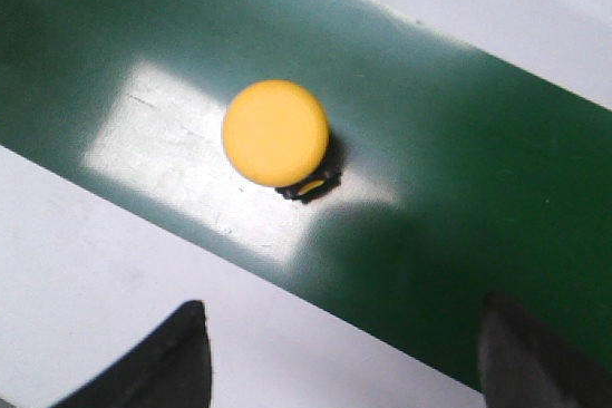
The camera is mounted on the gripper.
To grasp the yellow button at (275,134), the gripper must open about 0.036 metres.
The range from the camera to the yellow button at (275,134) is 0.186 metres.
